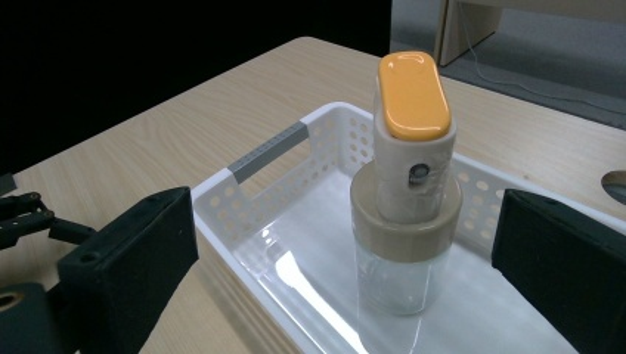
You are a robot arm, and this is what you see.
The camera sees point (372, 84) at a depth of 47 centimeters.
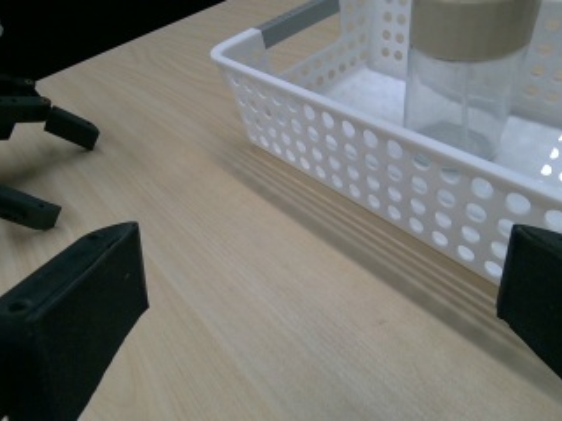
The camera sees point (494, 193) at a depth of 15 centimeters.
